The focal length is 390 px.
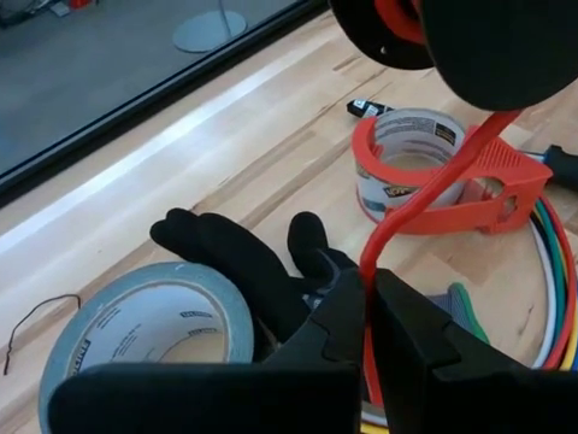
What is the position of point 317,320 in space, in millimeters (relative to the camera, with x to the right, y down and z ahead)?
(5, 19, 73)

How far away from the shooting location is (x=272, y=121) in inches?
15.68

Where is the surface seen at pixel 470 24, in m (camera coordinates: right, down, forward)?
(0.031, -0.033, 0.065)

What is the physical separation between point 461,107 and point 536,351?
0.237 m

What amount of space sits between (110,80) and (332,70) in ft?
6.346

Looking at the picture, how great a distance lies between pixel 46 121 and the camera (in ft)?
6.245

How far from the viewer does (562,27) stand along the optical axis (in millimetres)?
72

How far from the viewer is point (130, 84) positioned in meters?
1.978

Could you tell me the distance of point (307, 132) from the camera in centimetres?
38.1

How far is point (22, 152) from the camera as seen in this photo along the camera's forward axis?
1.775m

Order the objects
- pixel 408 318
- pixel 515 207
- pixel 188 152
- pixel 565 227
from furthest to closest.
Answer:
pixel 188 152 > pixel 565 227 > pixel 515 207 > pixel 408 318

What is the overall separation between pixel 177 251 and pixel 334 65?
29.2 cm

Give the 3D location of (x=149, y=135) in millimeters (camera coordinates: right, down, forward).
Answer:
(-142, -84, 413)

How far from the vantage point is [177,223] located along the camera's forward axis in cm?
25.3

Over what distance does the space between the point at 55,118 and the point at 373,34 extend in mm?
2157

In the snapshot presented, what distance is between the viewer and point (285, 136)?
0.382 meters

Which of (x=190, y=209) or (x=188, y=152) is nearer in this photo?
(x=190, y=209)

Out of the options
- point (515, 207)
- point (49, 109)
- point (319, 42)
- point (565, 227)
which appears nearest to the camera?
point (515, 207)

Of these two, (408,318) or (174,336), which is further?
(174,336)

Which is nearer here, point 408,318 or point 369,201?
point 408,318

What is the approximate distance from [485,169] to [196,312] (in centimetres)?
20.6

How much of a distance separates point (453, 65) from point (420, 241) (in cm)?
23.6

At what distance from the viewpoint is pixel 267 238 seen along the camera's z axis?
31.4 cm
